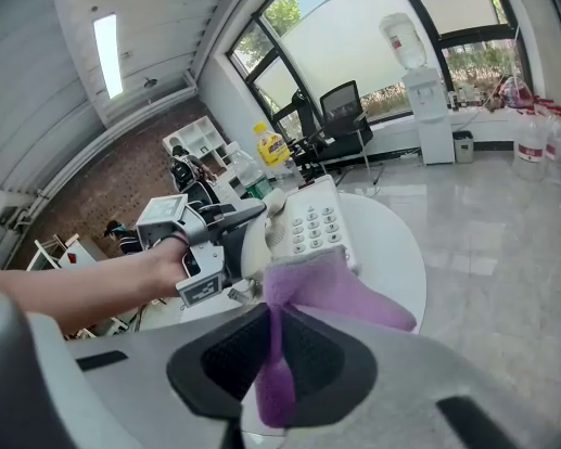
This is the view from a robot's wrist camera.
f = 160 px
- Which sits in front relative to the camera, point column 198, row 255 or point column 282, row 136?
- Point column 198, row 255, it seems.
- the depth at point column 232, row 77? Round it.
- Roughly 2.2 m.
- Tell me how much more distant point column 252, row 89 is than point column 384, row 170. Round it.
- It's 0.8 m farther away.
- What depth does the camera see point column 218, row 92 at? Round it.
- Looks like 2.5 m.
